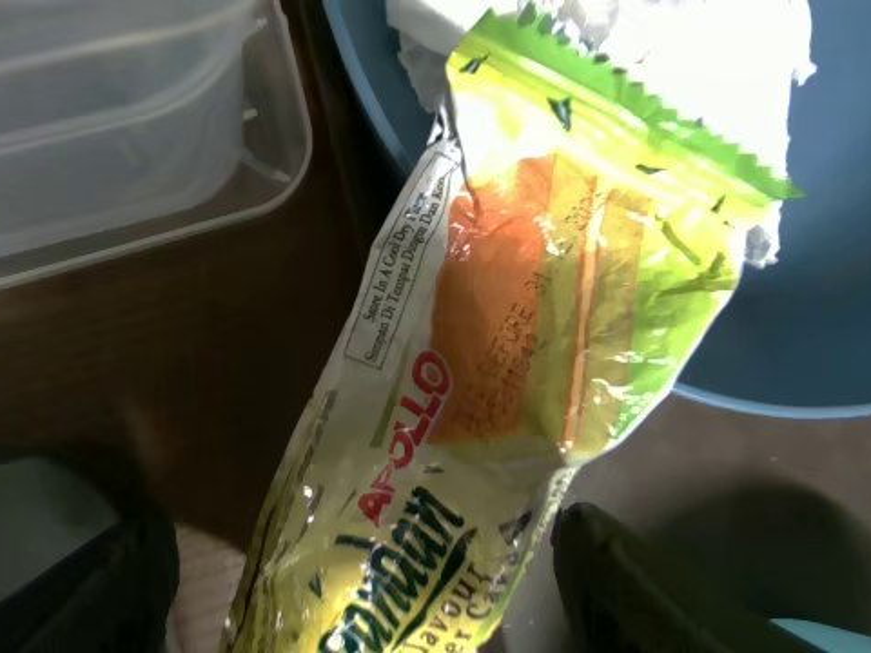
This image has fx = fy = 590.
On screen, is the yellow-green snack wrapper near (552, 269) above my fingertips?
Yes

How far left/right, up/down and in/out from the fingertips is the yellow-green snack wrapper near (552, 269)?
28 mm to the right, 43 mm up and 9 mm forward

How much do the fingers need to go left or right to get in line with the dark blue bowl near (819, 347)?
102 mm to the right

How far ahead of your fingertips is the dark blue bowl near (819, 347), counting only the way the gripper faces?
44 mm

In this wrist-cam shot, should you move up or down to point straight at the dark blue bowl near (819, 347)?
Up

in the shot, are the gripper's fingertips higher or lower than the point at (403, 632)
Higher

